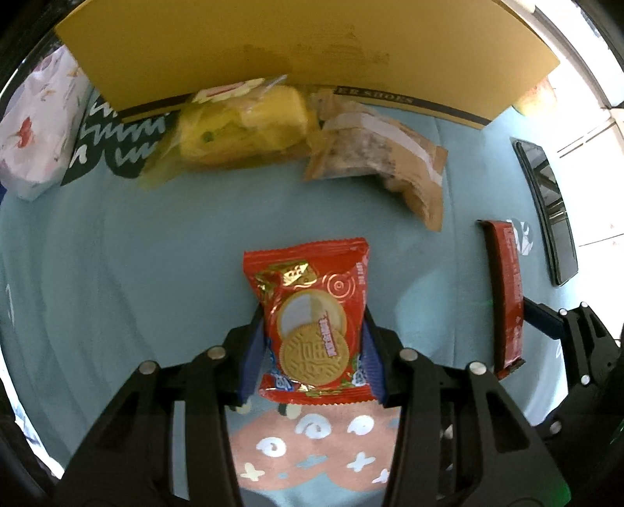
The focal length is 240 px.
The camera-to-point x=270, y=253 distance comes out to 10.6 cm.
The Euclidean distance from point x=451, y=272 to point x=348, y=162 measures 8.4 cm.
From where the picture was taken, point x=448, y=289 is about 11.9 cm away.
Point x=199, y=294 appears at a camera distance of 10.7 cm.
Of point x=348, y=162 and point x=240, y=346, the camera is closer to point x=240, y=346.
